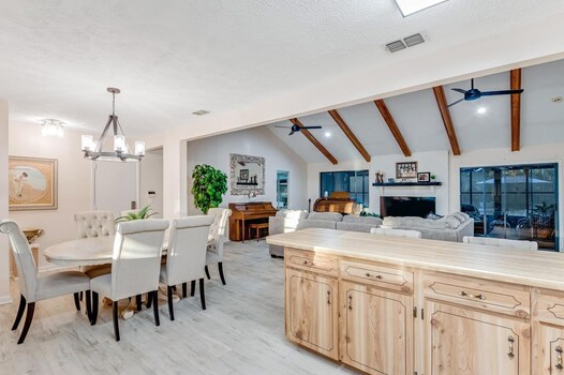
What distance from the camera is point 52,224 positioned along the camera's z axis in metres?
4.79

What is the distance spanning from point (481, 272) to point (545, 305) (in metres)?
0.28

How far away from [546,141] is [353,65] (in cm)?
655

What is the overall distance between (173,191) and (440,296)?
15.2ft

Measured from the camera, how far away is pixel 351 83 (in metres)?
3.24

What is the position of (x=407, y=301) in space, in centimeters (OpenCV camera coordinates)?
(76, 70, 180)

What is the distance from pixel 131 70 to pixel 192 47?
80cm

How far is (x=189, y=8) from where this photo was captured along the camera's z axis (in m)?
1.95

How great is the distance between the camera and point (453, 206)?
8.12m

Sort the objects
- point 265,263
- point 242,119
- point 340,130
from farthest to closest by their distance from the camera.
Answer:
point 340,130 → point 265,263 → point 242,119

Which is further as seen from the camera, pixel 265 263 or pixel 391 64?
pixel 265 263

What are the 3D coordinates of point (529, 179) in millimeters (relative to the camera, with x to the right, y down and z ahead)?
(5787, -168, 7305)

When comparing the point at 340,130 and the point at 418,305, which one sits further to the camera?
the point at 340,130

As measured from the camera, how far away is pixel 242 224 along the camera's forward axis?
7.57 meters

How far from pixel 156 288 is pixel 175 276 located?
22cm

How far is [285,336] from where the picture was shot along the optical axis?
2548 mm

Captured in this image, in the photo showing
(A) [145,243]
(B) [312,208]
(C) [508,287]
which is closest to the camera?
(C) [508,287]

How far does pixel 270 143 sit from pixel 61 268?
6.39m

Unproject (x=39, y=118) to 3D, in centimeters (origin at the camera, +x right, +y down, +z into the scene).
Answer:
(-373, -106, 434)

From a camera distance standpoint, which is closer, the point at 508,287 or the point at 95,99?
the point at 508,287

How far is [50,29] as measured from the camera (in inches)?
82.3

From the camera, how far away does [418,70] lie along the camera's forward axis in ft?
9.28

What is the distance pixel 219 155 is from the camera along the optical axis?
25.2ft
